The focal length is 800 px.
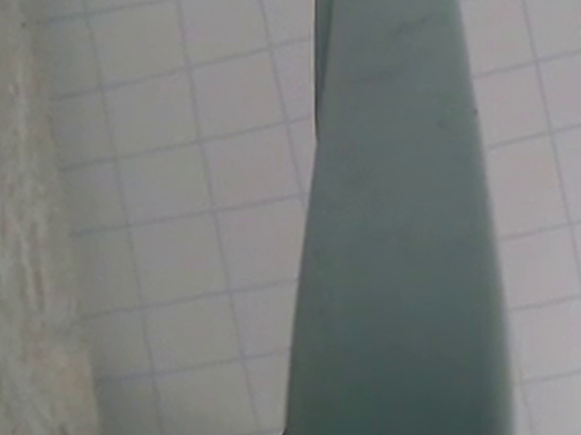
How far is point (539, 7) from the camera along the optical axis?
710mm

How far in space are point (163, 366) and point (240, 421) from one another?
9.0 cm

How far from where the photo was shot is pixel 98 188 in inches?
31.35

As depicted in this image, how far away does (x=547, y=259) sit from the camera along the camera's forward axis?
715 millimetres

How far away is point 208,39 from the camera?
774 millimetres

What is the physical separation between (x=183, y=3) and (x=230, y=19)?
0.050m

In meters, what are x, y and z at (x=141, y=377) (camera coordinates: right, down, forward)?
(-0.140, 0.151, 0.789)

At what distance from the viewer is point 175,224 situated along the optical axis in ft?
2.566

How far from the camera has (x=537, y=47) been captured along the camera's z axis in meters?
0.711

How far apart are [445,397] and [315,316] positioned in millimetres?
11

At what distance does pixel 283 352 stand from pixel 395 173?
713 mm

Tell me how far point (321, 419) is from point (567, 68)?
0.715 m

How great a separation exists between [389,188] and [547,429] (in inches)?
28.39

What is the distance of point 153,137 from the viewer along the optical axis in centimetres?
78.5

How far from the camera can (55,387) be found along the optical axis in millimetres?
663

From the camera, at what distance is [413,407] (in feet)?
0.177

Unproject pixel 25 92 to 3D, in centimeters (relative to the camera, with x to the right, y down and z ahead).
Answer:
(-22.4, -10.7, 69.4)

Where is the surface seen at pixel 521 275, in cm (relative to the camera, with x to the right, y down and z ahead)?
(21.2, 5.3, 72.0)
